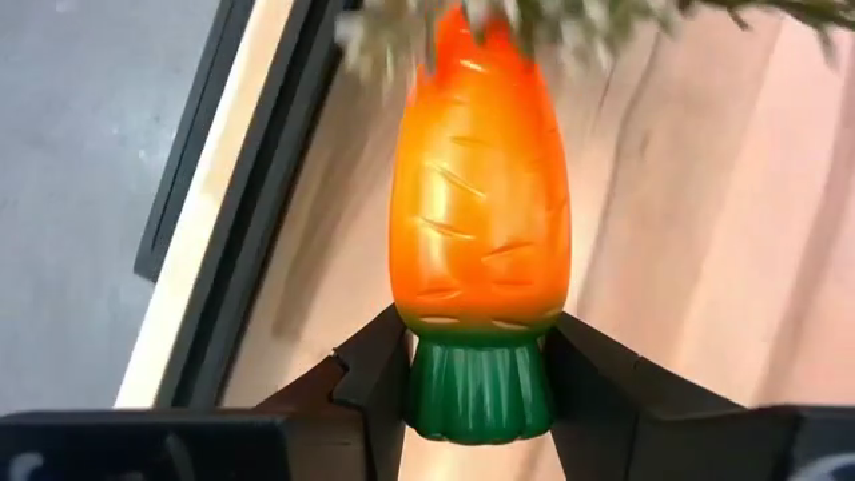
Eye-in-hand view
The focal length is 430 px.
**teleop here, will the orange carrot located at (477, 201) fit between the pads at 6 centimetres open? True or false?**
True

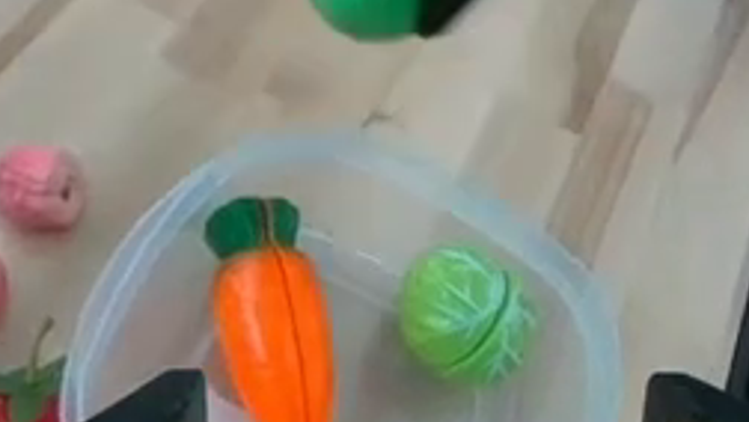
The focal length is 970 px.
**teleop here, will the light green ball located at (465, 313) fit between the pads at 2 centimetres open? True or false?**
False

